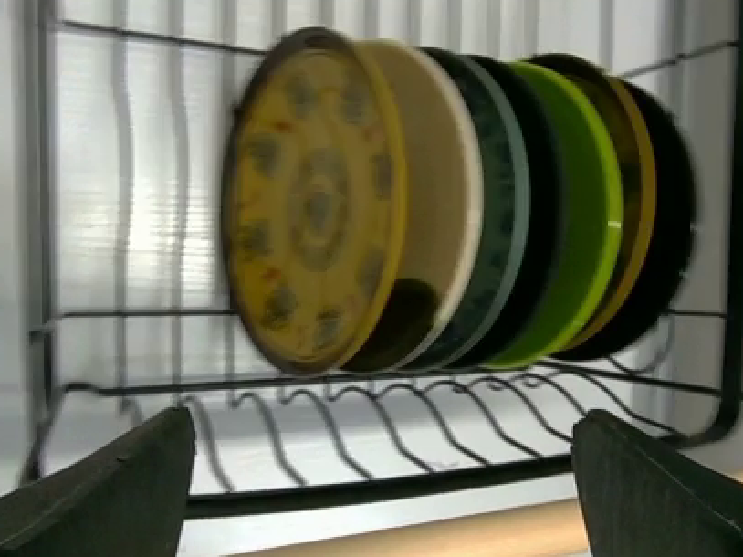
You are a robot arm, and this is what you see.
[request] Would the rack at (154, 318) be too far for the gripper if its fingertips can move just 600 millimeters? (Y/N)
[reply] N
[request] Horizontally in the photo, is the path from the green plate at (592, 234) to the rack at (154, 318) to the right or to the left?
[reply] left
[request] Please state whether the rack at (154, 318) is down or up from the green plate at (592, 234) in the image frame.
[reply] down
